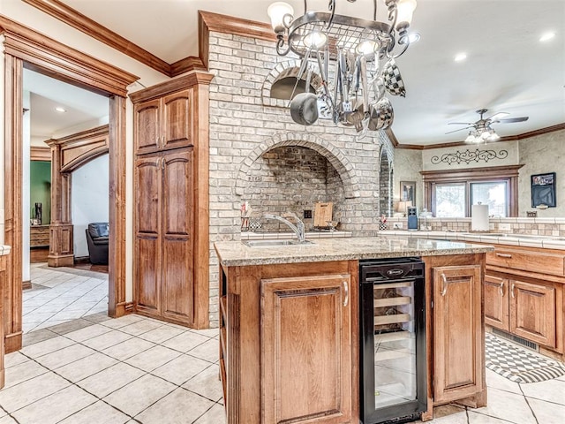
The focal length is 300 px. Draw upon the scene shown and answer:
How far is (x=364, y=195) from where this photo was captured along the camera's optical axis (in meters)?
3.65

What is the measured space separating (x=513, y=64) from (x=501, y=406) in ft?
13.9

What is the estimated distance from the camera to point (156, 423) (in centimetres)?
163

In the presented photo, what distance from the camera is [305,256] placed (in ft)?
4.76

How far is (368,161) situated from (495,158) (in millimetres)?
6161

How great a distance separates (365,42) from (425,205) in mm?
7476

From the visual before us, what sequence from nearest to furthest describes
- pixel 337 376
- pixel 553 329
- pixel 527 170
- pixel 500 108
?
pixel 337 376 → pixel 553 329 → pixel 500 108 → pixel 527 170

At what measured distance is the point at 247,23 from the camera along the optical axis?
10.2 feet

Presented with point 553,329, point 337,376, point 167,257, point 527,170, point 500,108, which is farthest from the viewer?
point 527,170

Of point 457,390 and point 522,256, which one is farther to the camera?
point 522,256

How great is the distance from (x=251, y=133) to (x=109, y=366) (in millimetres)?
2368

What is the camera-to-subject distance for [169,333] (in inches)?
112

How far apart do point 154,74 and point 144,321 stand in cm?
296

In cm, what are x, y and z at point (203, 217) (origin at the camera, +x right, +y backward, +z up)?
(-77, -294, -6)

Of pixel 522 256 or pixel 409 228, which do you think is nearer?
pixel 522 256

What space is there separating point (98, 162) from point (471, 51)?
7557 mm

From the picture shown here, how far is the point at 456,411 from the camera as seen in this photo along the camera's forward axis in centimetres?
175

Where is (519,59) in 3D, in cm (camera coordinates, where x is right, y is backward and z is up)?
(308, -391, 198)

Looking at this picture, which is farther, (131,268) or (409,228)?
(409,228)

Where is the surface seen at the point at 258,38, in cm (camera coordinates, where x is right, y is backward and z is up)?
(-26, -321, 185)

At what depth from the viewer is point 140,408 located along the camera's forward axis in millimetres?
1757

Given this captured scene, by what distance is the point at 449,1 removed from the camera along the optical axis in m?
2.80

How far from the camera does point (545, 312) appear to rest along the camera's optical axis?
7.86 feet
